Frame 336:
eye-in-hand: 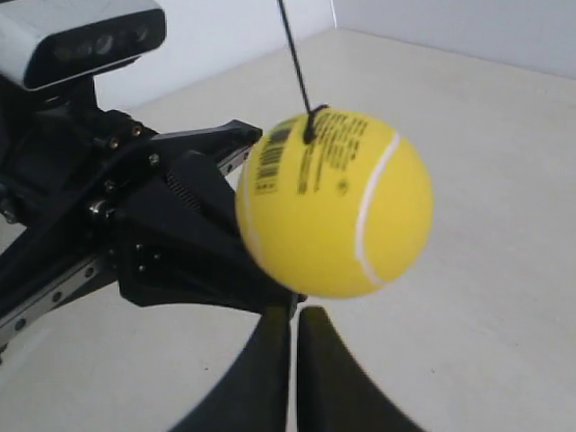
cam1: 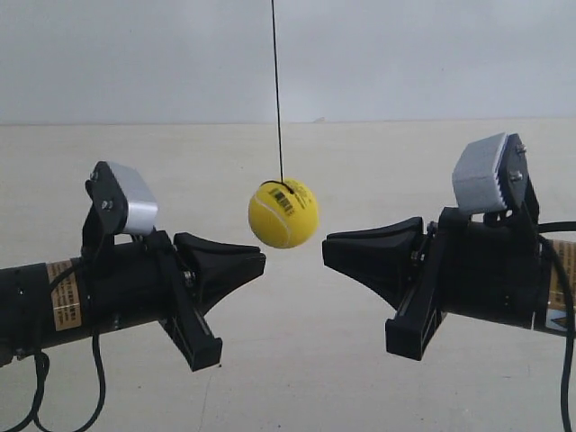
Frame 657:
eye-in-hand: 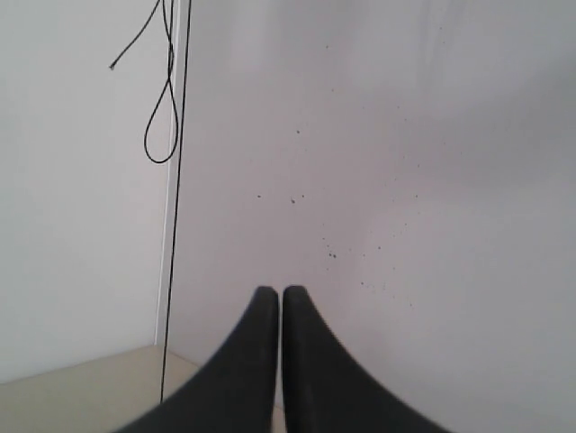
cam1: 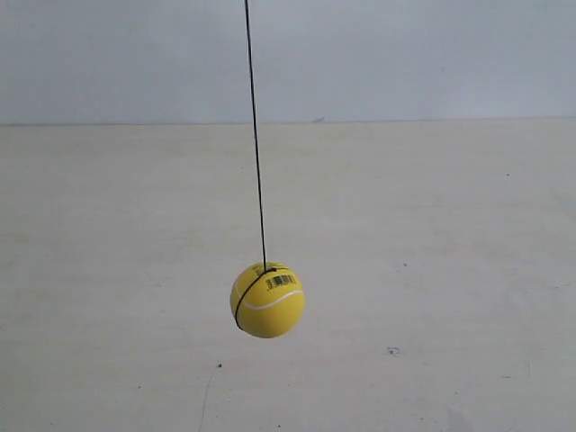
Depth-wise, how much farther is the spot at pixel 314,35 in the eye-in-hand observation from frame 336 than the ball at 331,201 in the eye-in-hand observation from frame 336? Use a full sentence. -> The extra depth of the spot at pixel 314,35 in the eye-in-hand observation from frame 336 over the ball at 331,201 in the eye-in-hand observation from frame 336 is 881 millimeters.
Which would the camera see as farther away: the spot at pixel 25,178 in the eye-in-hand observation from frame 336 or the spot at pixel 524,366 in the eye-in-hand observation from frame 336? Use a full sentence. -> Between the spot at pixel 25,178 in the eye-in-hand observation from frame 336 and the spot at pixel 524,366 in the eye-in-hand observation from frame 336, the more distant from the lens is the spot at pixel 524,366 in the eye-in-hand observation from frame 336.
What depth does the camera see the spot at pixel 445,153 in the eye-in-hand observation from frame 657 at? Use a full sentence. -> The spot at pixel 445,153 in the eye-in-hand observation from frame 657 lies at roughly 662 millimeters from the camera.
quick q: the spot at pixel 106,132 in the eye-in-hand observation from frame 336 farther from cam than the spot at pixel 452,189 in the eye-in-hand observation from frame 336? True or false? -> false
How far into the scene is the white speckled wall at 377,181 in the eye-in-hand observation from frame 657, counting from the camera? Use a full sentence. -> The range from the camera to the white speckled wall at 377,181 in the eye-in-hand observation from frame 657 is 738 millimeters.
